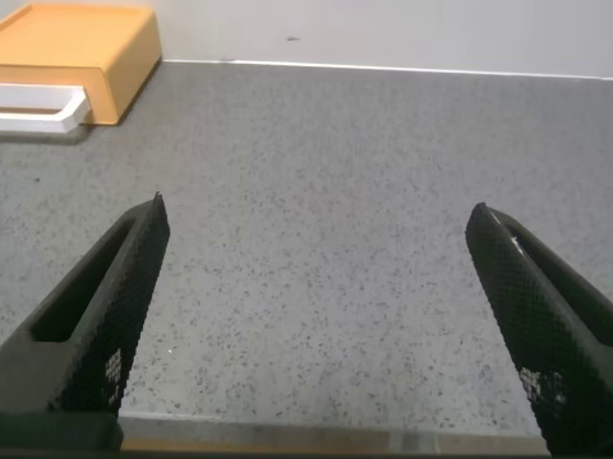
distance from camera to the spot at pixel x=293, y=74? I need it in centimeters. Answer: 63.2 centimeters
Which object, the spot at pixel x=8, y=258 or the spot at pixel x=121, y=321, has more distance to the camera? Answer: The spot at pixel x=8, y=258
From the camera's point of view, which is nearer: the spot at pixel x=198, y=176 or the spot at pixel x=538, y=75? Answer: The spot at pixel x=198, y=176
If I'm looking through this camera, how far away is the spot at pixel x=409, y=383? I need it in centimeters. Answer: 28.8 centimeters
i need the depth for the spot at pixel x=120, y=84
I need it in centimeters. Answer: 50.6 centimeters
